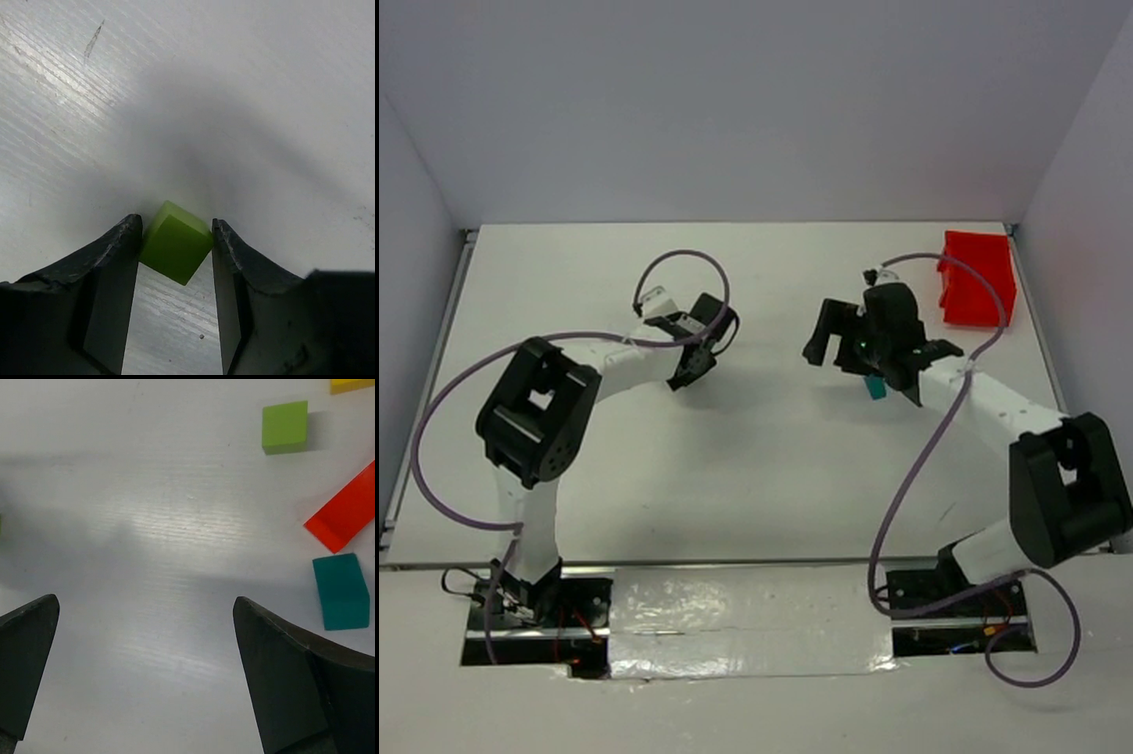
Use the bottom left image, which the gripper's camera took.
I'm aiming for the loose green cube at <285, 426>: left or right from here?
right
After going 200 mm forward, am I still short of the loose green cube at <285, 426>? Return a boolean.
false
